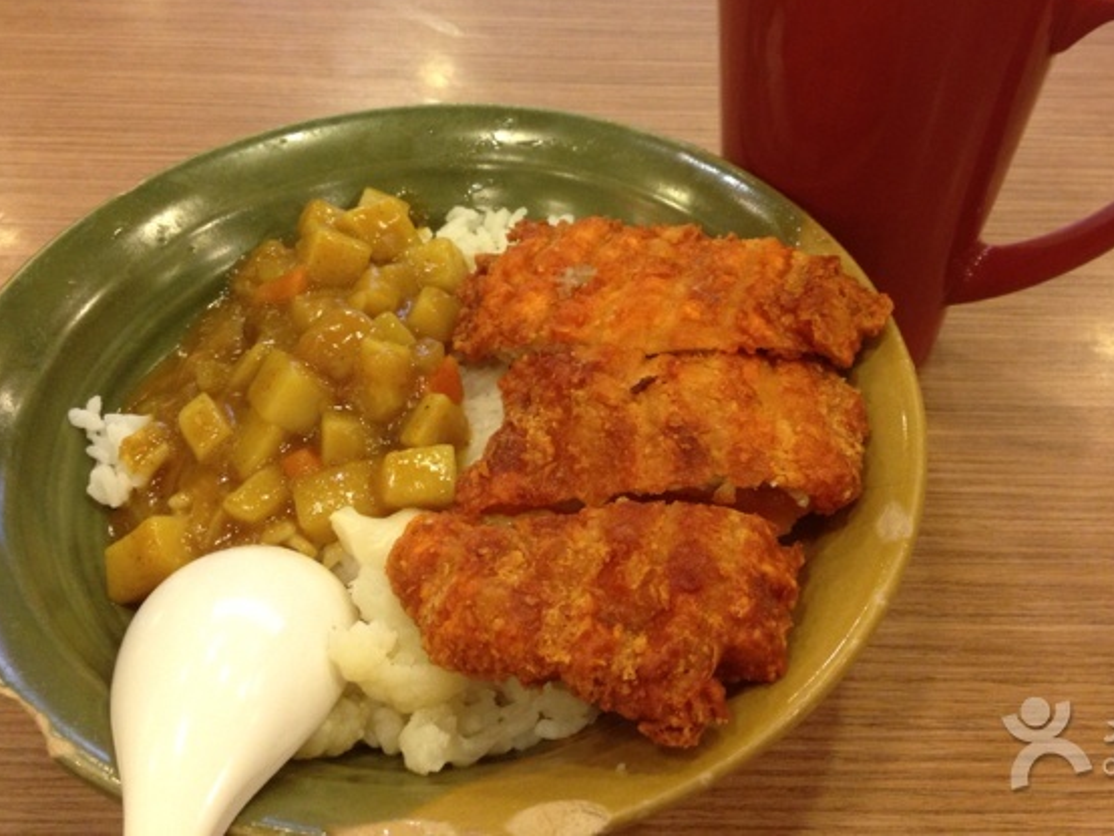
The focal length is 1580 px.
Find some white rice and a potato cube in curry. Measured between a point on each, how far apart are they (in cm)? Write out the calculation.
White rice: at (383, 625), depth ≈ 32.6 cm
Potato cube in curry: at (145, 557), depth ≈ 33.8 cm
Difference across the image ≈ 5.4 cm
Depth difference = 33.8 - 32.6 = 1.2 cm
Total distance = sqrt(difference across the image^2 + depth difference^2) = sqrt(5.4^2 + 1.2^2) = 5.5 cm
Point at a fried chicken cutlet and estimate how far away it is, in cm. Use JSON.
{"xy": [662, 294], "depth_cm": 36.4}
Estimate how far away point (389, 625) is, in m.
0.327
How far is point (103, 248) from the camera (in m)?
0.376
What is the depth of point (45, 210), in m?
0.460
